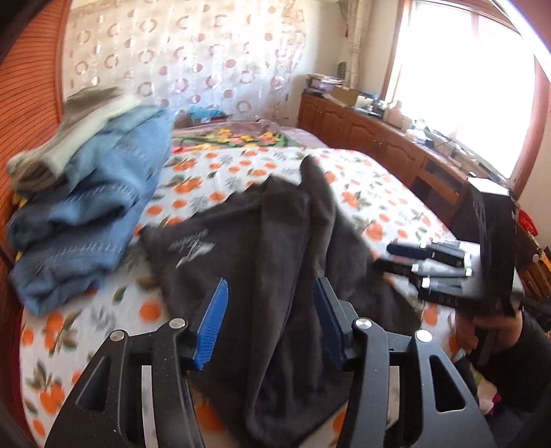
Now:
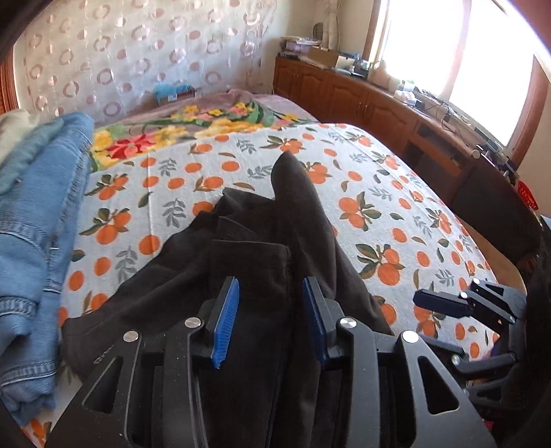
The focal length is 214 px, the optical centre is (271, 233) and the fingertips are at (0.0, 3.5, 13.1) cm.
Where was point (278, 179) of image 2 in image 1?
[305, 170]
